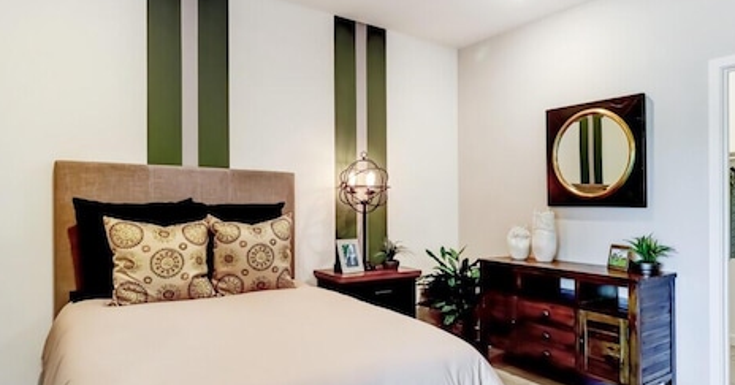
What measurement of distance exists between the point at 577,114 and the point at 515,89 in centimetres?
66

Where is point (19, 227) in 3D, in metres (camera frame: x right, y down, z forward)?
(-1.85, 0.19, 2.82)

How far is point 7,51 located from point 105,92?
1.56 ft

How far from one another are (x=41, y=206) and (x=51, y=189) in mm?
105

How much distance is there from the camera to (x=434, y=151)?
448cm

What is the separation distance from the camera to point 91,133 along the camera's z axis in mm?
3009

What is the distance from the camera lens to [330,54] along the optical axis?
155 inches

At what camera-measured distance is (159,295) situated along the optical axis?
254 cm

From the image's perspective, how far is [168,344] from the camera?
1783 millimetres

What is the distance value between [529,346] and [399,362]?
78.5 inches

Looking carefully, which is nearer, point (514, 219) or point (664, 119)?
point (664, 119)

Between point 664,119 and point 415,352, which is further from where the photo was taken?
point 664,119

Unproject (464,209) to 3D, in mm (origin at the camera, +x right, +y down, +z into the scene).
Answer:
(895, 159, 4520)

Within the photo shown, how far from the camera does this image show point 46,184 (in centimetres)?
289

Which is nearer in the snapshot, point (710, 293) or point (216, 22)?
point (710, 293)

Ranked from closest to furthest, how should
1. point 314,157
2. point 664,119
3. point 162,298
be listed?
point 162,298 < point 664,119 < point 314,157

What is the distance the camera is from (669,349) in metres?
2.91

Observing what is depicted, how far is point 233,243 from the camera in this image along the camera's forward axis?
110 inches

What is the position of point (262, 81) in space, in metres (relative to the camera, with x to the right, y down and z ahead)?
(-0.73, -0.78, 3.59)

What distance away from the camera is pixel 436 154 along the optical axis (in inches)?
177

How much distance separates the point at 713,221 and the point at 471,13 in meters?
2.17

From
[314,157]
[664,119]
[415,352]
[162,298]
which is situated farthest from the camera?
[314,157]

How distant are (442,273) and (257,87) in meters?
1.98
